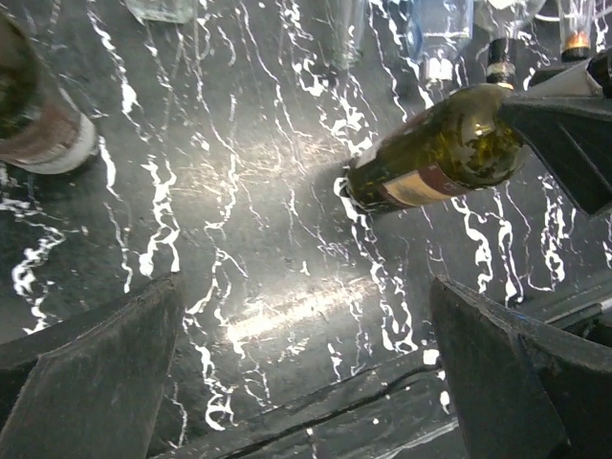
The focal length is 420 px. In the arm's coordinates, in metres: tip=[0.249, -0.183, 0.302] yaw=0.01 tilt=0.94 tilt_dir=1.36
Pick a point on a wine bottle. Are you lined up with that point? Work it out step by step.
Wine bottle: at (452, 152)
Spot straight below the gripper: (228, 259)
Error right in the picture ≈ 0.124 m
Error up in the picture ≈ 0.075 m
Picture right, in the arm's axes = (cos(yaw), sin(yaw)) = (cos(0.01), sin(0.01)) = (1.000, 0.010)
Picture up, in the arm's axes = (-sin(yaw), cos(yaw)) = (-0.010, 1.000)
Move = error right · picture right + error up · picture up = 0.124 · (1.000, 0.010) + 0.075 · (-0.010, 1.000) = (0.123, 0.076) m
Goal = tip + move = (0.249, -0.183) + (0.123, 0.076) = (0.372, -0.107) m
Length of the move = √(0.123² + 0.076²) = 0.145 m
Lined up (within 0.02 m)? 0.145 ≥ 0.02, so no
